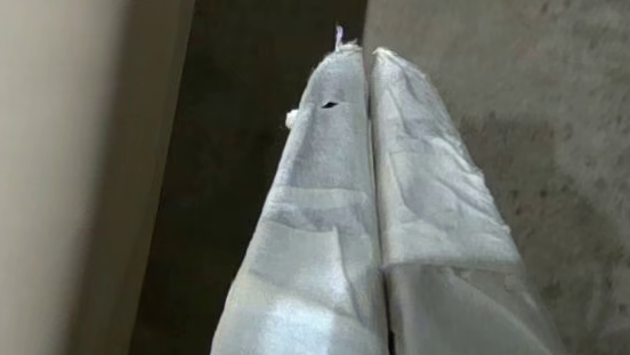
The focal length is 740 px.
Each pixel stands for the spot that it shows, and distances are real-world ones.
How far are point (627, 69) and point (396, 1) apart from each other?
0.689ft

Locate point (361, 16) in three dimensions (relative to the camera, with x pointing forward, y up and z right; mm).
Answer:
(631, 139, 40)

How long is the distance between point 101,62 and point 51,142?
26 millimetres

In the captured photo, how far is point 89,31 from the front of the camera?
0.201 m

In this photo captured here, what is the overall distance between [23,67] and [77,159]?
0.093 ft

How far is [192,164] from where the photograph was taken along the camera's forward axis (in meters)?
0.617

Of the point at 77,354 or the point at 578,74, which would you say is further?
the point at 578,74

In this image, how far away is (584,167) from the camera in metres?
0.639

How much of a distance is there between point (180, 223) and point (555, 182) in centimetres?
31.8

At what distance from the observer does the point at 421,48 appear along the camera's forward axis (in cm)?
63.5

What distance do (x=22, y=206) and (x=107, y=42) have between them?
51mm

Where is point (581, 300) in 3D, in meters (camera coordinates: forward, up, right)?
(0.635, -0.103, 0.224)

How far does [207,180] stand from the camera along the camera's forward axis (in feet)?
2.027

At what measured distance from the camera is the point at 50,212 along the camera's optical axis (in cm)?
19.7

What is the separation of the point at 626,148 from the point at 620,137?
0.011m

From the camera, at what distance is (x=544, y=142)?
63.7cm

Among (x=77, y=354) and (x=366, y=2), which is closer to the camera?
(x=77, y=354)

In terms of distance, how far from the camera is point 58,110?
0.645ft

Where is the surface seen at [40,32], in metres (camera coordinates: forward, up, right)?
(0.193, 0.039, -0.073)

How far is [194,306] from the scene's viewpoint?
61.4cm
